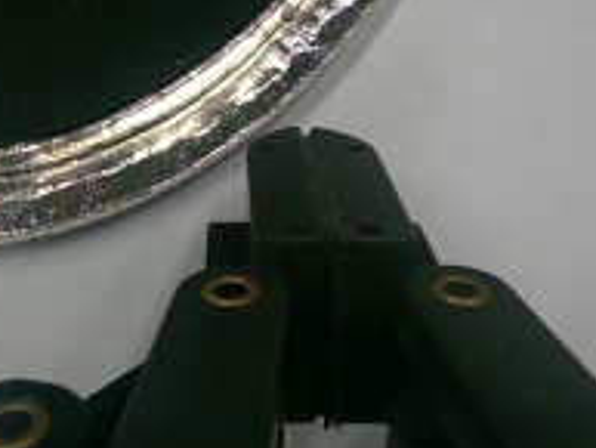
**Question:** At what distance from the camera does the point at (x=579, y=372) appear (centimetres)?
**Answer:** It's about 6.2 cm away.

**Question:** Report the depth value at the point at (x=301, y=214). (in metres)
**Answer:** I'd say 0.083 m.

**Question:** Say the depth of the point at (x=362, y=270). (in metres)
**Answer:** Around 0.078 m.

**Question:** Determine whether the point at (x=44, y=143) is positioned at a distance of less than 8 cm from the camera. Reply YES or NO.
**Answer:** NO

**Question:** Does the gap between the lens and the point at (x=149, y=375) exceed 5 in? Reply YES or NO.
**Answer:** NO

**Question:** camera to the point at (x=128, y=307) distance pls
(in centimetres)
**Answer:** Close to 10.9 cm.

